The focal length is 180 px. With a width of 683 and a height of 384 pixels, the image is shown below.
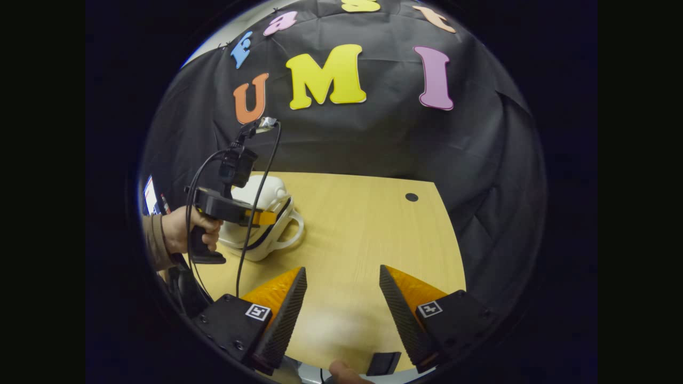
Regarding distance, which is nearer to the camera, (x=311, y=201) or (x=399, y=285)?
(x=399, y=285)

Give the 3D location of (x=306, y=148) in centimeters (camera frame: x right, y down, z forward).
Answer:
(-18.3, -26.9, 78.9)

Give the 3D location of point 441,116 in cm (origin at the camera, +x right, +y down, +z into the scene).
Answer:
(40.4, -37.3, 52.9)

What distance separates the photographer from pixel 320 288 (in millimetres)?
344

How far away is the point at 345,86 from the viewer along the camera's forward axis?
54.6 cm

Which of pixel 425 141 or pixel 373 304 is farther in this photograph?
pixel 425 141

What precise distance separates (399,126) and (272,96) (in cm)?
64.1

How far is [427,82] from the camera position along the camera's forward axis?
44.6 cm

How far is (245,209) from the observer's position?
0.226 m

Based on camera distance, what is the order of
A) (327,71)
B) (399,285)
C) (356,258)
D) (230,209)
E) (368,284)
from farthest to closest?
(327,71)
(356,258)
(368,284)
(230,209)
(399,285)

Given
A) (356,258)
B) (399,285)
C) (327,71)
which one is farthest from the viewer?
(327,71)

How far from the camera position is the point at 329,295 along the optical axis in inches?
12.91

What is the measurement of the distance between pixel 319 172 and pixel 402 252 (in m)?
0.617

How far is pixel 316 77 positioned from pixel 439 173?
75.4 centimetres

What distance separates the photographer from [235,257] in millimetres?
406

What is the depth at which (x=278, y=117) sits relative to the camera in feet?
2.380

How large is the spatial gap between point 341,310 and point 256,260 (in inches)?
9.93

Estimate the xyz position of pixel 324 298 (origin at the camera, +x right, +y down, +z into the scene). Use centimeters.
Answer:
(-4.2, 27.1, 32.1)

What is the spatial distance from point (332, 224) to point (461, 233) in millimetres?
935

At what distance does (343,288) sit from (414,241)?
0.262 meters

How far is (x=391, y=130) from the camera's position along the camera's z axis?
0.631 meters

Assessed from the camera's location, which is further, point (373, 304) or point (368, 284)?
point (368, 284)

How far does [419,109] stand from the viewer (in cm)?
53.7
